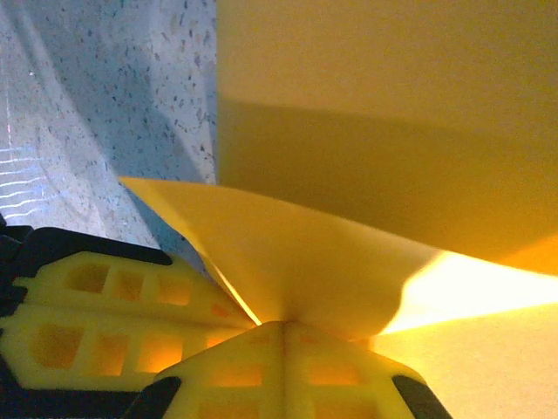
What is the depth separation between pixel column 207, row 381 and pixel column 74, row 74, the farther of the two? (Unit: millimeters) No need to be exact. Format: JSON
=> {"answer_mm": 88}
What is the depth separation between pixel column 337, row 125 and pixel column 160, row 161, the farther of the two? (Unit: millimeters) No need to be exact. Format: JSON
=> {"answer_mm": 53}
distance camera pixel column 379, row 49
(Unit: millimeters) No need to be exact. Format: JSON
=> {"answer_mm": 59}
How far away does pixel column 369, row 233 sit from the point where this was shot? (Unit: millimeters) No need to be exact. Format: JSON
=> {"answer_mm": 67}
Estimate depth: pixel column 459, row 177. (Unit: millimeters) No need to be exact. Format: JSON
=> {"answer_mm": 56}
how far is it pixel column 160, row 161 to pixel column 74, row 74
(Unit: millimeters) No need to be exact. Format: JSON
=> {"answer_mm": 72}
